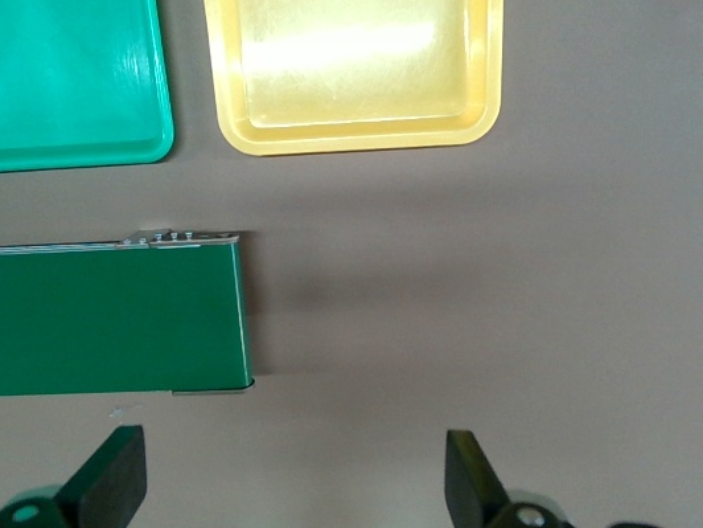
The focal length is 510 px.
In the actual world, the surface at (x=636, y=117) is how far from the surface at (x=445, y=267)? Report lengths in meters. Around 0.237 meters
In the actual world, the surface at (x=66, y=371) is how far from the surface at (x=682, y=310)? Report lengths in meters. Around 0.654 meters
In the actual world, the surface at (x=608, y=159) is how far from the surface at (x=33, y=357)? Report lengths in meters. Around 0.611 meters
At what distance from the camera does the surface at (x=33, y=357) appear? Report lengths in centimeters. Around 50.0 centimeters
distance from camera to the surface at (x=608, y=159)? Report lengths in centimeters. Around 51.9 centimeters
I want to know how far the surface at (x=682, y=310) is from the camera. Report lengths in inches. Around 22.4 inches
